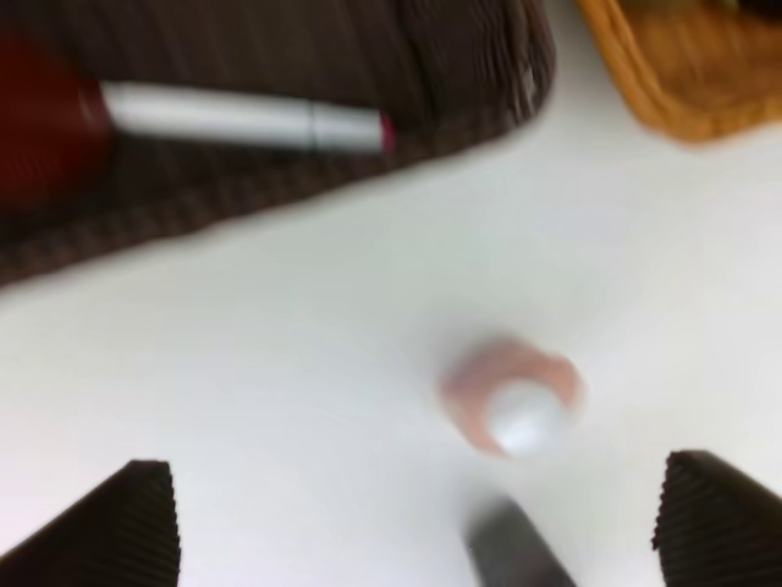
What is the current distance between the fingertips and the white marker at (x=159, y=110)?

Something like 270 millimetres.

